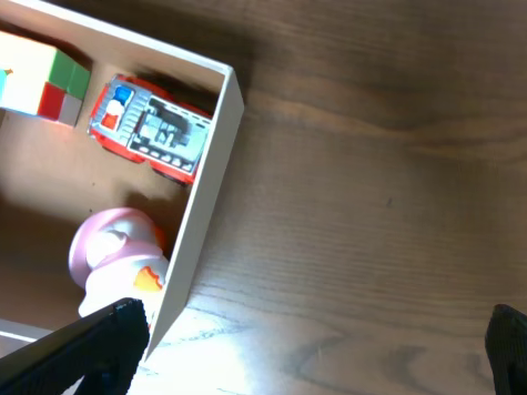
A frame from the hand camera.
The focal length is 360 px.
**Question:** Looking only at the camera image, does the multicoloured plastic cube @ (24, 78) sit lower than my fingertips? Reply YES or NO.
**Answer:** NO.

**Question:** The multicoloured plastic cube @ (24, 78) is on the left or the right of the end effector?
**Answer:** Left.

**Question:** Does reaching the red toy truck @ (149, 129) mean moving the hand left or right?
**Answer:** Left.

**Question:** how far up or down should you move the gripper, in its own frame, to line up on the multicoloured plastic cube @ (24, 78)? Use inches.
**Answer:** 1.8 inches up.

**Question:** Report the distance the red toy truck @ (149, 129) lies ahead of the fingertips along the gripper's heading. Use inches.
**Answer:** 6.1 inches.

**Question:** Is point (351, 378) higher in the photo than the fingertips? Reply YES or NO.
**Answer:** NO.

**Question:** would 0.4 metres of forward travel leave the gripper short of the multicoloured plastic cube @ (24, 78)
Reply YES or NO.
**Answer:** NO.

